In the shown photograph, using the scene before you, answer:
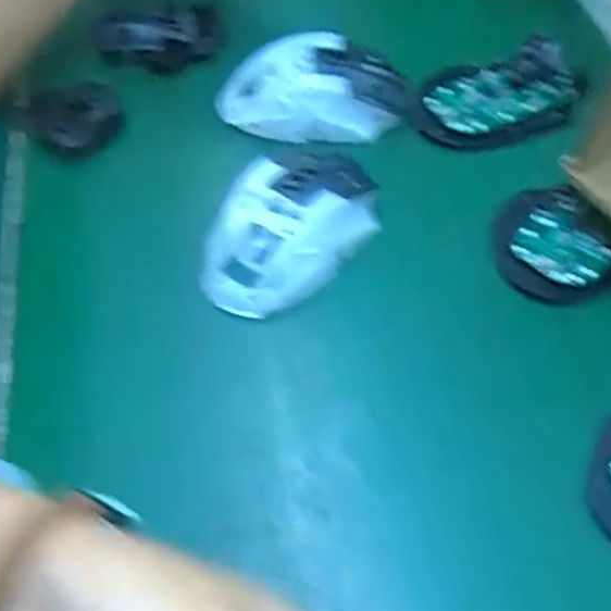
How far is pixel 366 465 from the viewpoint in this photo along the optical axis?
31.1 cm

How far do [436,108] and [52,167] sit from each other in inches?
9.46

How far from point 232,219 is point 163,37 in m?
0.194

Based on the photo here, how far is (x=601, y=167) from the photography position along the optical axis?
13.93 inches

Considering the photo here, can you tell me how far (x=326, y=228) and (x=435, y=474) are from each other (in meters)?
0.133

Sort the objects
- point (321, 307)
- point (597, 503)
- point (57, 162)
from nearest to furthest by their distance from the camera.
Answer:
point (597, 503) → point (321, 307) → point (57, 162)

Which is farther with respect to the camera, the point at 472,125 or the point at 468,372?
the point at 472,125

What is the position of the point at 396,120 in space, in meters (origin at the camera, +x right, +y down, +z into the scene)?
(0.057, -0.116, 0.426)

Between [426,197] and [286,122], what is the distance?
100mm

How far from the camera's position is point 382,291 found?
36.7cm

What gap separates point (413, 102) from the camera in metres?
0.435

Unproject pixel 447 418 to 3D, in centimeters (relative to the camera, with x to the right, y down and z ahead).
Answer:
(6.8, 5.4, 32.6)

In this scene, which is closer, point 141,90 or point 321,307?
point 321,307

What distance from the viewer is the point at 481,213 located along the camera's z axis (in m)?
0.381

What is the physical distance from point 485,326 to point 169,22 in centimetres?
30.8

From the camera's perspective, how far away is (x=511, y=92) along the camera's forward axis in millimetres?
437

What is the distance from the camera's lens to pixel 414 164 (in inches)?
15.93

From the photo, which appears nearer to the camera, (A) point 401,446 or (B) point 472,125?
(A) point 401,446

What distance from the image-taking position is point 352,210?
0.366 m

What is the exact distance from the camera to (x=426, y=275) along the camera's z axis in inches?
14.35

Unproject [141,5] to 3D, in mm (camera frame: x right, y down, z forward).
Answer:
(-114, -209, 475)

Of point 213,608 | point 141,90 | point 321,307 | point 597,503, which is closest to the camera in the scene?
point 213,608

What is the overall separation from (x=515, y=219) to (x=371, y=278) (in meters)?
0.089
